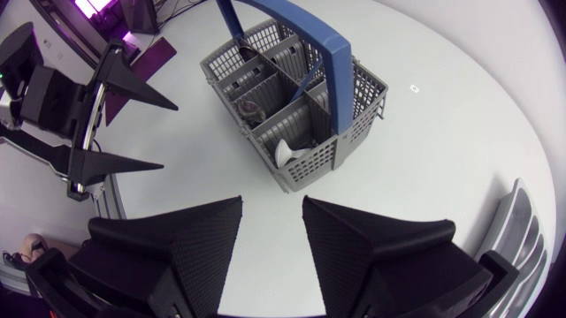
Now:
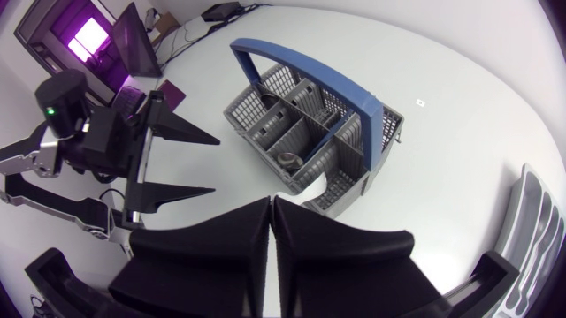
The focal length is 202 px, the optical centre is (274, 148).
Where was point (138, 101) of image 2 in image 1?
[128, 56]
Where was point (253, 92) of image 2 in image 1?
[234, 46]
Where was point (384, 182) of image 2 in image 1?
[360, 161]
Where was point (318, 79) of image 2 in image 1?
[281, 15]
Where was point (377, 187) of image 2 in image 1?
[351, 165]
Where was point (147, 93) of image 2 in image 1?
[141, 49]
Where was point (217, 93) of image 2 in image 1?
[206, 51]
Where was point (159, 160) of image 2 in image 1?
[139, 113]
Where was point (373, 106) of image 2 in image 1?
[338, 43]
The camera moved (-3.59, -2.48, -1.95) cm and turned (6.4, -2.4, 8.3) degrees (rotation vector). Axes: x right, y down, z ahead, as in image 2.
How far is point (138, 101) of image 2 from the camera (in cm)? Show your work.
Match in image 1: (128, 56)
Lens distortion: too large to triangulate
Depth by eye ≈ 70.8 cm
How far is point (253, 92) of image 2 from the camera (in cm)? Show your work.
Match in image 1: (234, 46)
Lens distortion: too large to triangulate
Depth by eye ≈ 32.4 cm
